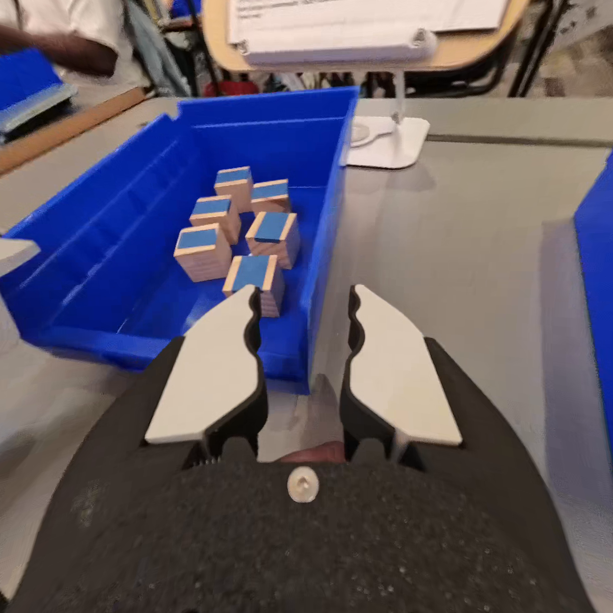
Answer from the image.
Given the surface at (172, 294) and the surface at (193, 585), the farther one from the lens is the surface at (172, 294).
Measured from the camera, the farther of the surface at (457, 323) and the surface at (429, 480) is the surface at (457, 323).
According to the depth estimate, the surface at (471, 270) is twenty-four centimetres from the camera.
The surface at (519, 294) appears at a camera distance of twenty-one centimetres.
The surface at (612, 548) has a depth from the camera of twelve centimetres.
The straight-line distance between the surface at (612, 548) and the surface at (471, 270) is nineteen centimetres.
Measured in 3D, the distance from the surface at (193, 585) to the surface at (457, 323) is twenty-two centimetres.
